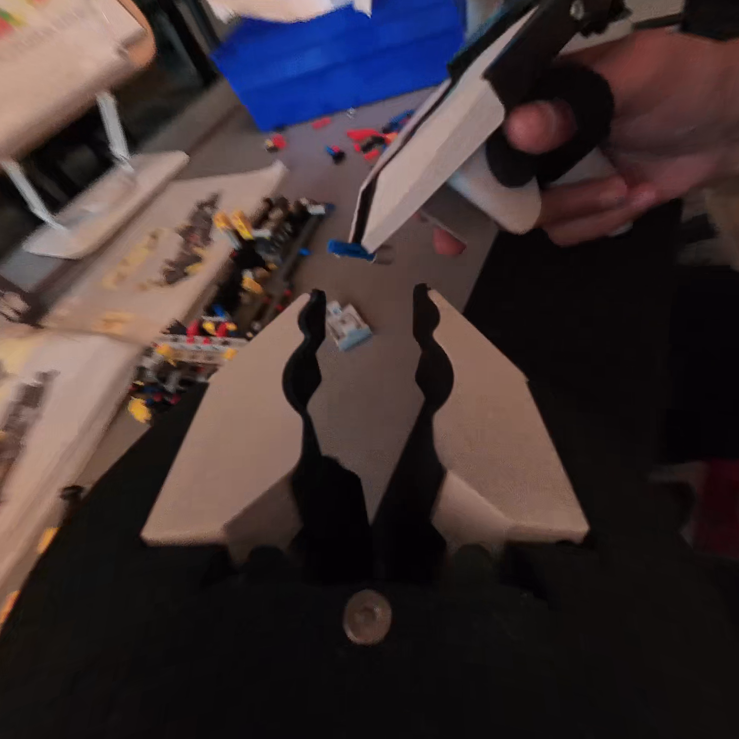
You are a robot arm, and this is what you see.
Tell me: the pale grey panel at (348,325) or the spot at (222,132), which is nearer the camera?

Closer: the pale grey panel at (348,325)

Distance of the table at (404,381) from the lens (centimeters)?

Around 24.0 cm.

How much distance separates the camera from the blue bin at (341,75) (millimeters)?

The blue bin at (341,75) sits about 447 mm away.

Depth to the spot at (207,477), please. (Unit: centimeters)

Its depth is about 7.4 cm.

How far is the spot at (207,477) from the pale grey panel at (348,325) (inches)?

Best guess: 8.0 in.

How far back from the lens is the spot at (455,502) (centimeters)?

7.1 cm.

